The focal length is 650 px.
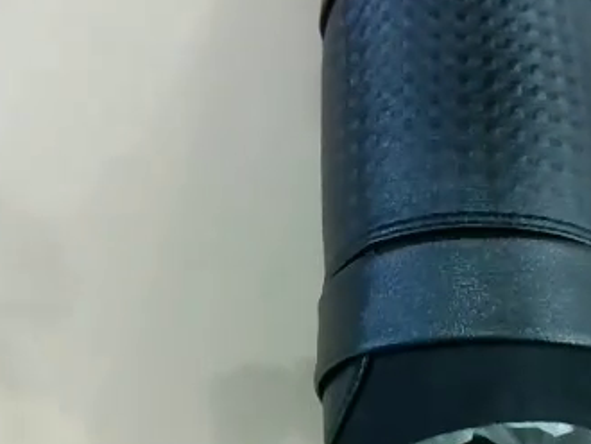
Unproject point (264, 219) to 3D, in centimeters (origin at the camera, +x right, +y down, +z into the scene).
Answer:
(-1.0, -0.1, 20.9)

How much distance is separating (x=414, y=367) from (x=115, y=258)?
130 millimetres

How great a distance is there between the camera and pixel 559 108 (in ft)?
0.447

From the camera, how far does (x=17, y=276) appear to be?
224mm

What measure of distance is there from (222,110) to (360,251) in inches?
3.41

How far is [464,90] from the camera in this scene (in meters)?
0.138

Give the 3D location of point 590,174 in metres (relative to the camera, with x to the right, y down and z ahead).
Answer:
(0.065, -0.012, 0.134)

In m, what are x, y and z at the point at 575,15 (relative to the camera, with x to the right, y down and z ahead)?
(0.067, -0.053, 0.145)

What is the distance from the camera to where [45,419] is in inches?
9.15

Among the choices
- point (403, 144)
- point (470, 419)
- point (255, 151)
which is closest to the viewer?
point (470, 419)

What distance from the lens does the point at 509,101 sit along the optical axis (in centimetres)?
13.6

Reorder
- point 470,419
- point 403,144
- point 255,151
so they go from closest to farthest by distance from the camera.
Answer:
point 470,419
point 403,144
point 255,151

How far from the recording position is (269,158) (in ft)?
0.676

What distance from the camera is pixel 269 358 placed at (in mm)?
216

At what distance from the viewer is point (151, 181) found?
0.212 metres

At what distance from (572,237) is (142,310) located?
14.7 cm

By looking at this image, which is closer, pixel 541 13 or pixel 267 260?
pixel 541 13

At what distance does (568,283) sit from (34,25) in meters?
0.188

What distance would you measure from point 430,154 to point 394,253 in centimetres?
2.3

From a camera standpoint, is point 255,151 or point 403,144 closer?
point 403,144

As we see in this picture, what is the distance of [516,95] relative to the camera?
0.136m

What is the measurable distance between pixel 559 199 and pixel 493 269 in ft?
0.076

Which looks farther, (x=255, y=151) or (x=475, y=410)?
(x=255, y=151)
